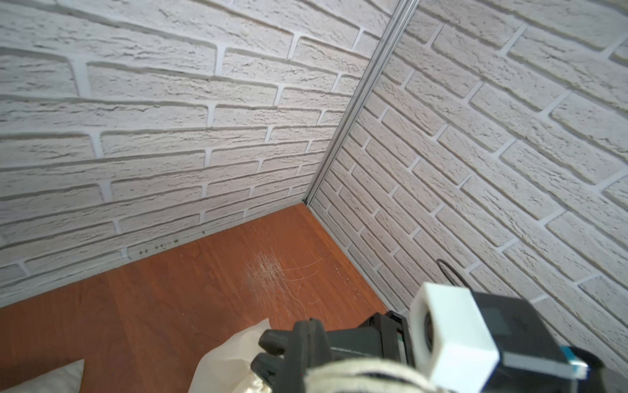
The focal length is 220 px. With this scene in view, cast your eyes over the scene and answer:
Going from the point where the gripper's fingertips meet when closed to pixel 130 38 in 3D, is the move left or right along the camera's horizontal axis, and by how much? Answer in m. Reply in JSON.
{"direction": "left", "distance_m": 0.230}

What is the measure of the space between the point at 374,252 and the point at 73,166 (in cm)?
74.4

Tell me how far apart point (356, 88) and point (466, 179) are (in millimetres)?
374

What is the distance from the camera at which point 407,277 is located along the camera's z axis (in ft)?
2.232

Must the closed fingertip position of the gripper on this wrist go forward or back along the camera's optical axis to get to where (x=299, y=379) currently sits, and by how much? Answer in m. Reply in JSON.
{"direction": "back", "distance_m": 0.033}

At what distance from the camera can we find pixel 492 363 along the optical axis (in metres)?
0.089

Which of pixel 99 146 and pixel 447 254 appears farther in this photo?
pixel 447 254

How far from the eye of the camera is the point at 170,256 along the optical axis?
54.6 centimetres

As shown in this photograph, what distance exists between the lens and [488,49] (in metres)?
0.448

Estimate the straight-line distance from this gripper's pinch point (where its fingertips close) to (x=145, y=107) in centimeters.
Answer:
40.4

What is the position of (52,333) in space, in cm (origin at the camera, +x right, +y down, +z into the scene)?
(-45.2, 21.4, 38.5)

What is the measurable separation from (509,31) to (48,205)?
0.860 m

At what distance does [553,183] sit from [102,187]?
2.723 feet

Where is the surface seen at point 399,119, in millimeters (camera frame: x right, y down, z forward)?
(246, -213, 601)

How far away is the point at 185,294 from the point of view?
505 mm

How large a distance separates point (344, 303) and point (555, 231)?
1.622 feet

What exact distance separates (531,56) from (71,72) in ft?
2.377

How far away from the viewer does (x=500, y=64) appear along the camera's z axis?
17.28 inches

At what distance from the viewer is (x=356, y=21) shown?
48.5 cm

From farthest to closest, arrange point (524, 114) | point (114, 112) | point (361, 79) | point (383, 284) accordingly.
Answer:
1. point (383, 284)
2. point (361, 79)
3. point (524, 114)
4. point (114, 112)

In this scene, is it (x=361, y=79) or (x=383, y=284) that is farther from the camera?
(x=383, y=284)

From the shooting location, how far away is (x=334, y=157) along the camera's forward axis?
2.563ft

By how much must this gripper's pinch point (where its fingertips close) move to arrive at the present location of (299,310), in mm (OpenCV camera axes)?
(-27, 215, 487)

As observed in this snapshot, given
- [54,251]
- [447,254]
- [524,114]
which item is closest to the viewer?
[54,251]

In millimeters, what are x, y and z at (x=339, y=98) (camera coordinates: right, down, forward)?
(86, -278, 627)

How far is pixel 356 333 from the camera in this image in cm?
15.9

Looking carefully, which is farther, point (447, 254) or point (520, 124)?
point (447, 254)
